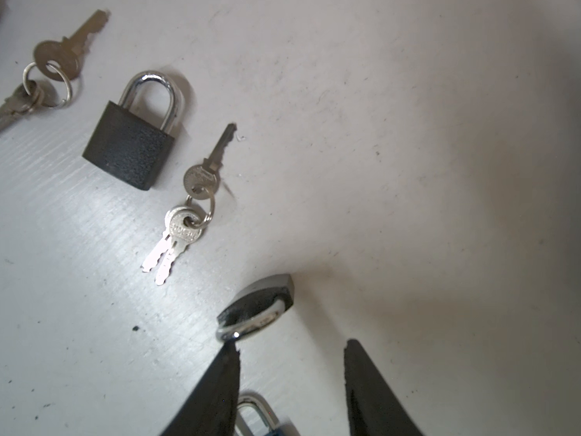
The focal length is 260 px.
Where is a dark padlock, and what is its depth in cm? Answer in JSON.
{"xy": [129, 148], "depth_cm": 12.1}
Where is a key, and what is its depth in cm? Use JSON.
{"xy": [67, 51], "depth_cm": 12.7}
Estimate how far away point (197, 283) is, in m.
0.135
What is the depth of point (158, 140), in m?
0.123
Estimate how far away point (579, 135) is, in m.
0.138
